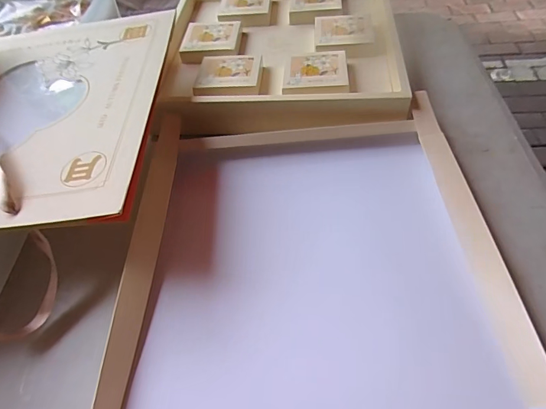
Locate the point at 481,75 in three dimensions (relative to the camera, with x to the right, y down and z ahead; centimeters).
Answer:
(30.4, -18.8, 55.6)

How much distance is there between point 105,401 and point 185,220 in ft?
0.623

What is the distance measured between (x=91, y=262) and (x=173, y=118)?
20.0 cm

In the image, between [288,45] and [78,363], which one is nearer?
[78,363]

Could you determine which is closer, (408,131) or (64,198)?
(64,198)

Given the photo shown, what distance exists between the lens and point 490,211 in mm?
416

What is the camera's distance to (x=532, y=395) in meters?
0.291

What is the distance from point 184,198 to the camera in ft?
1.453

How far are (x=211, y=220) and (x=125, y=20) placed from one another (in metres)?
0.313

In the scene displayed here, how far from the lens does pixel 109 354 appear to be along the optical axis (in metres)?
0.323

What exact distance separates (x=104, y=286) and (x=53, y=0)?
55.3 cm

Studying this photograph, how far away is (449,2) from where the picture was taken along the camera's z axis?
227.5cm

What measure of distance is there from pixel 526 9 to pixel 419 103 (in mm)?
2359

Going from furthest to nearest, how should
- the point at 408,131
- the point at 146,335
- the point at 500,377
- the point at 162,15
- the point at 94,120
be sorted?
the point at 162,15 → the point at 408,131 → the point at 94,120 → the point at 146,335 → the point at 500,377

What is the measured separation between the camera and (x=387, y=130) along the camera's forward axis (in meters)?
0.472

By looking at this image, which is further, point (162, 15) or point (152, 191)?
point (162, 15)

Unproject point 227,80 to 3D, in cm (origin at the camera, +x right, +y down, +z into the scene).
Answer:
(-6.1, -16.5, 51.0)

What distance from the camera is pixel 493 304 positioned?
1.087 ft

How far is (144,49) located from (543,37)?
229.8 centimetres

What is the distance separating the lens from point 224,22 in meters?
0.626

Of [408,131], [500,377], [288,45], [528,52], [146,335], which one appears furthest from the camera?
[528,52]

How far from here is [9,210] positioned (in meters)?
0.330

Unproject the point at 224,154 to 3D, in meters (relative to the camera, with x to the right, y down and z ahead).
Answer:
(-0.060, -0.062, 0.478)
